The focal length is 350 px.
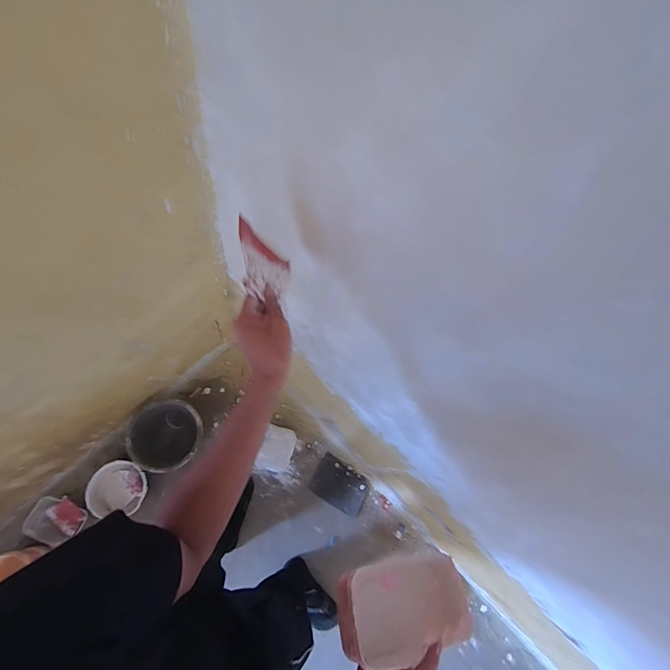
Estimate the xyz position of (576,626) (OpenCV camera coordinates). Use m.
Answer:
(0.587, 0.708, 0.855)

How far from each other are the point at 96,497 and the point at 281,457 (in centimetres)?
65.6

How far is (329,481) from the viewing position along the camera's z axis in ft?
4.594

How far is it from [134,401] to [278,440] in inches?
21.74

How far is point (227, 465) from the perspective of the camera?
42.7 cm

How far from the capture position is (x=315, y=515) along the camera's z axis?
1354 millimetres

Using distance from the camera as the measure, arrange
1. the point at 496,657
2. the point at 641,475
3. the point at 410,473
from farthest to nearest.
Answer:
the point at 496,657 > the point at 410,473 > the point at 641,475

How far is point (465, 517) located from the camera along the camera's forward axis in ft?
3.357

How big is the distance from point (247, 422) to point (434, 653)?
379 millimetres

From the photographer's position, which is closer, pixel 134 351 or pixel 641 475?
pixel 641 475

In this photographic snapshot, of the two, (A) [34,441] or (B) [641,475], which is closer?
(B) [641,475]

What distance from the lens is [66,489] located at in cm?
116.3

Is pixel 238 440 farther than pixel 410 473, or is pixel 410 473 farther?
pixel 410 473

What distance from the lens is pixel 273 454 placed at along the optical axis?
4.601 feet

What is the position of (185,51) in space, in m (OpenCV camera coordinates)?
(-0.192, -0.363, 0.445)

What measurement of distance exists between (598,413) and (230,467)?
815mm

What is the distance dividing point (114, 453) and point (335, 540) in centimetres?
87.3

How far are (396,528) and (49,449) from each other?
1.218 meters

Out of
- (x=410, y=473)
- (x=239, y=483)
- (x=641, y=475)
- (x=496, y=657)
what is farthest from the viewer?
(x=496, y=657)

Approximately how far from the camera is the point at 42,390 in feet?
2.429

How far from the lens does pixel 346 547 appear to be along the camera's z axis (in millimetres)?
1328

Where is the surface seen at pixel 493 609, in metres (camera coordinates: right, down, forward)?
(0.615, 1.071, 1.365)

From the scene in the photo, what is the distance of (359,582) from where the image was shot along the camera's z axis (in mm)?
537
